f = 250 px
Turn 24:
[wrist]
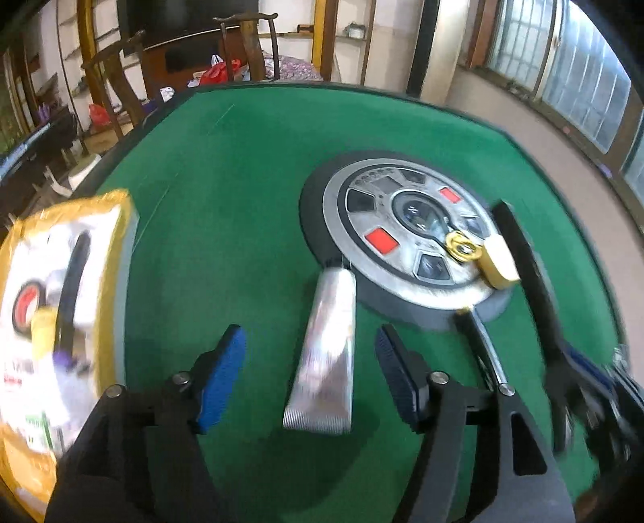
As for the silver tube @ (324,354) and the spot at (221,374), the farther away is the silver tube @ (324,354).
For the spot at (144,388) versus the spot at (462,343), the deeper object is the spot at (462,343).
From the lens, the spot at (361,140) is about 11.3 inches away.
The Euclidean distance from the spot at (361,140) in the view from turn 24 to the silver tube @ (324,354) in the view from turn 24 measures 10.6 inches.
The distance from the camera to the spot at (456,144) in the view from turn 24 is 12.7 inches.
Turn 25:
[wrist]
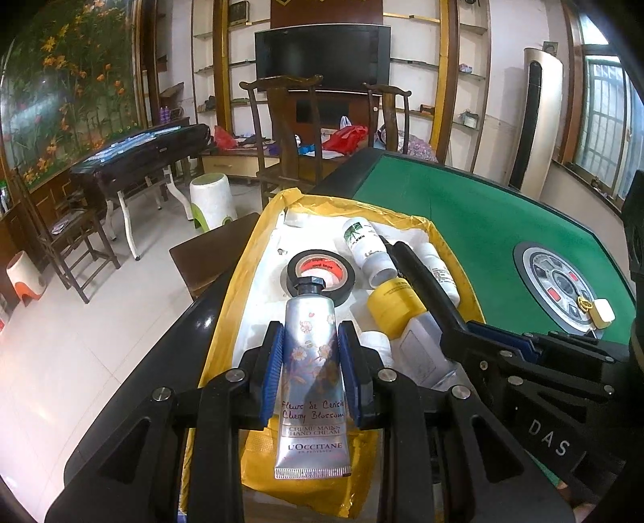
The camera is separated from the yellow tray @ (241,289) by 6.6 inches.
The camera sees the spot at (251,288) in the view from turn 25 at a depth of 7.4 inches.
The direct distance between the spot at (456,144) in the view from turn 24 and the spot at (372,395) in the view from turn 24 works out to 15.5 inches.
